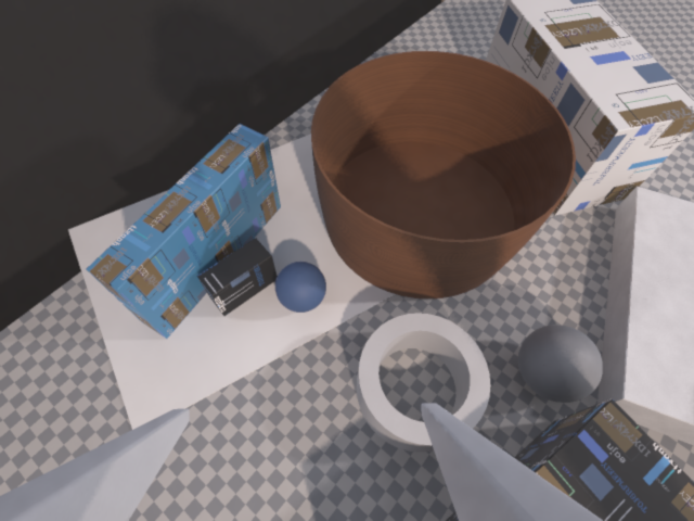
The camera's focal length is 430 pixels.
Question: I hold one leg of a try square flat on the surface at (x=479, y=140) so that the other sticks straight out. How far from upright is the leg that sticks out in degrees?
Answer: Around 83°

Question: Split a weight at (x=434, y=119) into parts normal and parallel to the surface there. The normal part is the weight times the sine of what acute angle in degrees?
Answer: Around 6°

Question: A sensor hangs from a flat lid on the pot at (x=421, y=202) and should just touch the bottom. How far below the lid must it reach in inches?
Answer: Around 5 in

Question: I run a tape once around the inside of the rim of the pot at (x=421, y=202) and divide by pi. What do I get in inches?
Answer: Around 9 in

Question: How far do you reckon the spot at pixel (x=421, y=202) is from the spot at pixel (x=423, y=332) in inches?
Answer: Around 7 in

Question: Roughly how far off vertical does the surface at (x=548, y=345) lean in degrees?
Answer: Around 52°

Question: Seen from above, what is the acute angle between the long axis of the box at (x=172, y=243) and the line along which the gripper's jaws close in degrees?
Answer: Around 57°

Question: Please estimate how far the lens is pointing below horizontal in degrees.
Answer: Around 60°

